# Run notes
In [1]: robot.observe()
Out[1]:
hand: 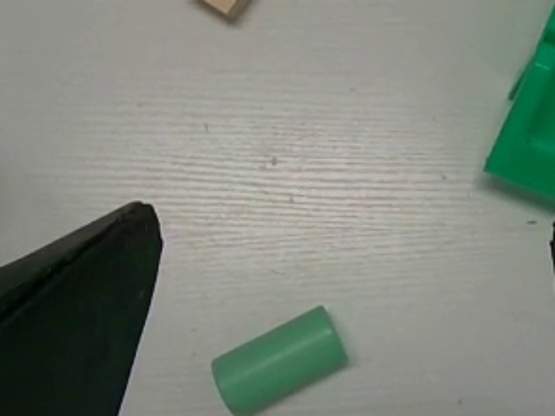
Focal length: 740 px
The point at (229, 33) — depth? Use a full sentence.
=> The point at (229, 33) sits 16.3in from the camera.
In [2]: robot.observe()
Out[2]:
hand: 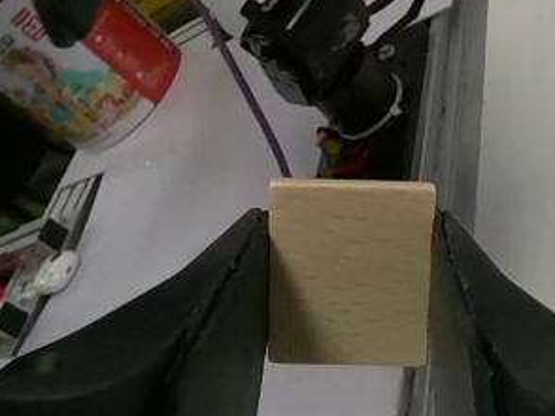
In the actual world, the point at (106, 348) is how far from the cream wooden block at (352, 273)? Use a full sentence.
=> From the point at (106, 348) to the cream wooden block at (352, 273) it is 2.4in.
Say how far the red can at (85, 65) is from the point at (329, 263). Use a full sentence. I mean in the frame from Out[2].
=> The red can at (85, 65) and the point at (329, 263) are 32.4in apart.
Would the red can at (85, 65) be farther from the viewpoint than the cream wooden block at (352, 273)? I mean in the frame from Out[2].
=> Yep
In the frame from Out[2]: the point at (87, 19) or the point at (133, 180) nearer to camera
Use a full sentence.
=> Weighing the point at (87, 19) against the point at (133, 180) for camera distance, the nearer is the point at (87, 19).
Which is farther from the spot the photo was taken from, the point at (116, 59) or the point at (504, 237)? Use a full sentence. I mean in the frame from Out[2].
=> Of the point at (116, 59) and the point at (504, 237), the more remote from the camera is the point at (116, 59).
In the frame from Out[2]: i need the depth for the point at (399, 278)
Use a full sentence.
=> The point at (399, 278) has a depth from the camera of 5.3in.
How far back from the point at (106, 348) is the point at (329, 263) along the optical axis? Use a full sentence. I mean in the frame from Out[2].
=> Along the optical axis, the point at (329, 263) is offset behind the point at (106, 348) by 2.1in.
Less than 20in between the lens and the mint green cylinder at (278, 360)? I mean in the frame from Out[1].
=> Yep
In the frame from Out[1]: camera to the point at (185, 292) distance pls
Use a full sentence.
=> Relative to the camera, the point at (185, 292) sits at a depth of 15.6in.
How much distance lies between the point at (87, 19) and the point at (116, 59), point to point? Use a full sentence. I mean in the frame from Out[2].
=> Measured in 3D, the distance from the point at (87, 19) to the point at (116, 59) is 31.1in.
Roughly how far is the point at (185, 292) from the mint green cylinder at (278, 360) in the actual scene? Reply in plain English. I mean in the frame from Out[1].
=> Straight-line distance, the point at (185, 292) to the mint green cylinder at (278, 360): 2.6in.
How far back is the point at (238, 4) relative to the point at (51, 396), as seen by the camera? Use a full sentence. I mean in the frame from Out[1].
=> Seen from the camera, the point at (238, 4) lies further off than the point at (51, 396) by about 11.4in.
